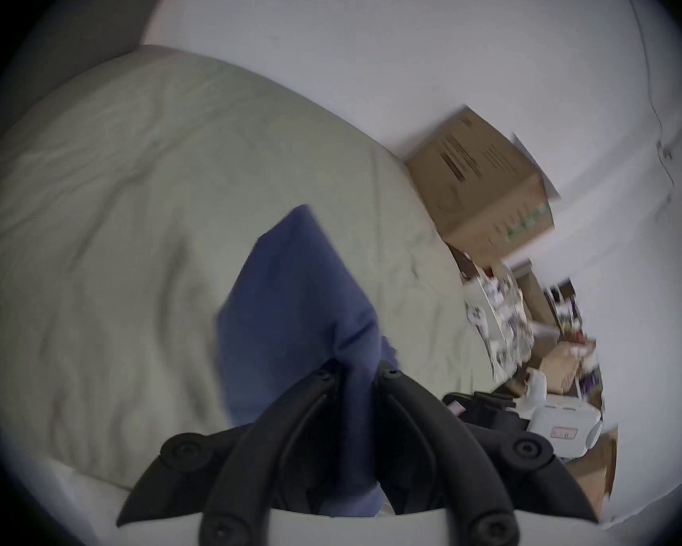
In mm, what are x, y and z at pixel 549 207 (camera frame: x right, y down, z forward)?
(927, -292, 688)

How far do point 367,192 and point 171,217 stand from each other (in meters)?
0.510

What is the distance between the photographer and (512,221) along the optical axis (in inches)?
29.96

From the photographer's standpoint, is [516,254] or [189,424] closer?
[189,424]

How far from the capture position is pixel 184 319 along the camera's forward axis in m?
0.210

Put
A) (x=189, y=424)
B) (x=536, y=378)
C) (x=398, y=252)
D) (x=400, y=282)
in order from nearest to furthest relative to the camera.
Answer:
(x=189, y=424) < (x=536, y=378) < (x=400, y=282) < (x=398, y=252)

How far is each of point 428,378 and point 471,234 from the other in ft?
2.229

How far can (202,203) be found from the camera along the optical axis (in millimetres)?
288

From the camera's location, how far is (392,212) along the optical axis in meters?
0.660

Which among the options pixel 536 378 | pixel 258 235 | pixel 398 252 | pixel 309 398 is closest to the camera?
pixel 309 398

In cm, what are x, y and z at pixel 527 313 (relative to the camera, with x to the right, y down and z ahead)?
(130.9, 29.7, 121.6)

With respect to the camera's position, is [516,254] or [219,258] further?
[516,254]

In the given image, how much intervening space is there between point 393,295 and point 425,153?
933 millimetres

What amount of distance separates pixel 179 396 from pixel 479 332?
0.796m

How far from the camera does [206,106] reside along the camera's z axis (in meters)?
0.387

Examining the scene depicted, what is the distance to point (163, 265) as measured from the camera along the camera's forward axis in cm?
21.8

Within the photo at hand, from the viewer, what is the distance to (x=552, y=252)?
1937mm

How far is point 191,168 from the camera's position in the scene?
299 millimetres

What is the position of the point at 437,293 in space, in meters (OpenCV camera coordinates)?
(0.264, 0.057, 0.582)

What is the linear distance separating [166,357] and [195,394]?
0.155 ft

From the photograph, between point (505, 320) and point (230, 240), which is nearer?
point (230, 240)

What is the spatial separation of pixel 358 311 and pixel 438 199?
0.964m

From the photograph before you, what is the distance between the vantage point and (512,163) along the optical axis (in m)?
0.625
